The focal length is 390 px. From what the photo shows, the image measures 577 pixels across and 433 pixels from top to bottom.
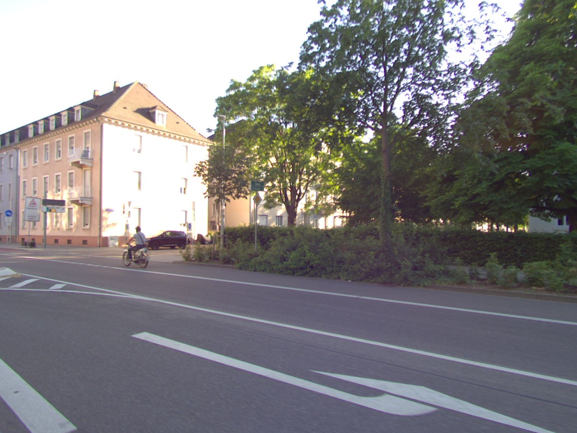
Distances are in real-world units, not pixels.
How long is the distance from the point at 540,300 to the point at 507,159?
8.85 m

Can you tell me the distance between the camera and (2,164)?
157 feet

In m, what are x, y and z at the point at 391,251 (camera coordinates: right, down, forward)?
(3.32, 1.08, 12.59)

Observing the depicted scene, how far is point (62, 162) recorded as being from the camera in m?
38.1

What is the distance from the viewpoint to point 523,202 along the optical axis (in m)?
15.4

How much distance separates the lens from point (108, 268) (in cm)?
1569

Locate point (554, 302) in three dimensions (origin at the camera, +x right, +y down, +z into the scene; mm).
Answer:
(5956, 1867, 8815)

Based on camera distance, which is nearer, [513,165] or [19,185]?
[513,165]

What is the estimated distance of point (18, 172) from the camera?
146ft

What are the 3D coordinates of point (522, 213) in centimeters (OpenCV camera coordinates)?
(908, -9, 1526)

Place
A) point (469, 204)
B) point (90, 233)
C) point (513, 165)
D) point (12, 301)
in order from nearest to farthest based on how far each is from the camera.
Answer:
point (12, 301) → point (513, 165) → point (469, 204) → point (90, 233)

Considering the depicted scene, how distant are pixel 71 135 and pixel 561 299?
133 feet

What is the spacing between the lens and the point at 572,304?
8475mm

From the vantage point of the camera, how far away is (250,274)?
14.0m

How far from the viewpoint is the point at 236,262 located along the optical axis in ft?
53.2

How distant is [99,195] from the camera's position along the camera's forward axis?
3386 cm

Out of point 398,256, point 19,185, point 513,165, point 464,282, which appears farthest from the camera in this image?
point 19,185

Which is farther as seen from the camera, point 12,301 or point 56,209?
point 56,209

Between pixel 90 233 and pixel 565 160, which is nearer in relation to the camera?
pixel 565 160

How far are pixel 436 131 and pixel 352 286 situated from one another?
6.02 m

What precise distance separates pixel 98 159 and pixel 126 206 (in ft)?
15.2

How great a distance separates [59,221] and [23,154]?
12660 millimetres

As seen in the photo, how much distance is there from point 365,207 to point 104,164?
2372 centimetres
